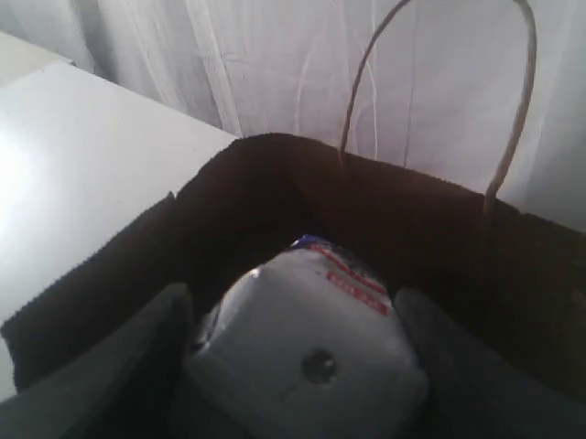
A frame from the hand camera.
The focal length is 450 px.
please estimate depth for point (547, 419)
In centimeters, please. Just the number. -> 6.4
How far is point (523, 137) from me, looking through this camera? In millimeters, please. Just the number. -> 498
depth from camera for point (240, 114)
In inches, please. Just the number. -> 34.8
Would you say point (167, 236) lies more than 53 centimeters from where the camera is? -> no
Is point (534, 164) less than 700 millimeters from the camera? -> yes
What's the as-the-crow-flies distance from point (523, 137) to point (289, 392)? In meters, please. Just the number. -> 0.503
